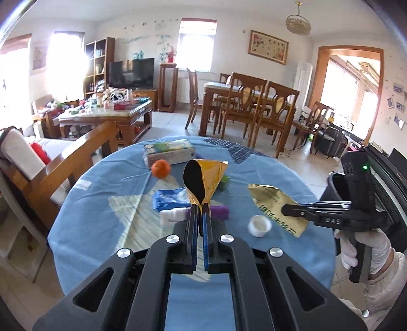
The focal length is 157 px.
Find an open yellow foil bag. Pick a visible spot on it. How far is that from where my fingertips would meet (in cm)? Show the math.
Where the fingertips would meet: pixel (199, 210), depth ~ 13.1 cm
Open yellow foil bag: pixel (211, 178), depth ~ 13.8 cm
Ahead = object depth - fingertip depth = 13.8 - 13.1 = 0.7 cm
Right of the fingertips ~ 1.0 cm
Down from the fingertips ~ -2.7 cm
Straight-line distance = sqrt(ahead**2 + right**2 + down**2) = sqrt(0.7**2 + 1.0**2 + (-2.7)**2) = 3.0 cm
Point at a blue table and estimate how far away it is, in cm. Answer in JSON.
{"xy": [107, 183], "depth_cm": 28.8}
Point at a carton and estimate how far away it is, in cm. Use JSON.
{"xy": [169, 153], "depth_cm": 35.1}
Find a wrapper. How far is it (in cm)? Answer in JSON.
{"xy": [274, 206], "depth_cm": 23.9}
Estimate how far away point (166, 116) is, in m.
2.997
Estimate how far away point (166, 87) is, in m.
3.158
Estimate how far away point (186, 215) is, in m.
0.231
